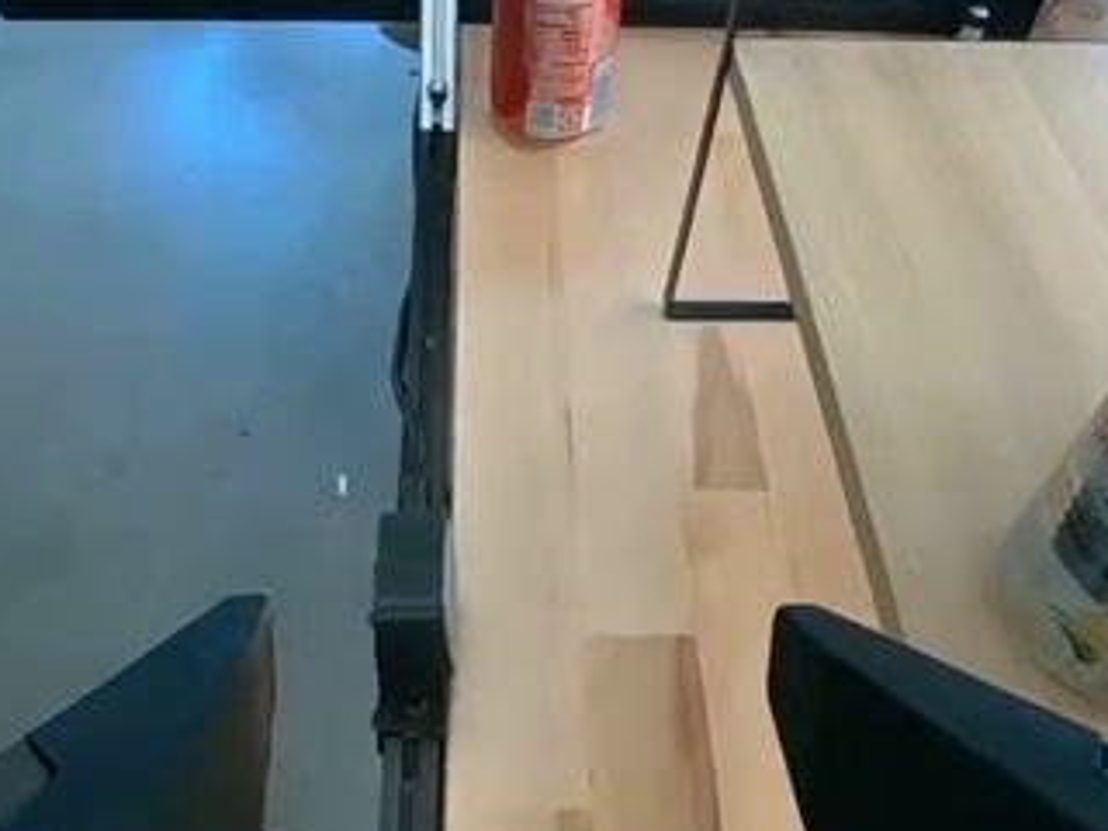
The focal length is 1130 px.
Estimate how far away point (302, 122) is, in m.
2.053
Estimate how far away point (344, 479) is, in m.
1.545
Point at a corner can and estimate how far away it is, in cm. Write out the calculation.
Location: (559, 8)
Endpoints: (494, 6), (622, 15)
Apparent size = sqrt((622 - 494)^2 + (15 - 6)^2) = 128 px
Physical size ≈ 6.4 cm
Depth = focal length * physical size / apparent size = 1130 * 6.4 / 128 = 56.5 cm
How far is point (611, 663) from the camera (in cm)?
42.5
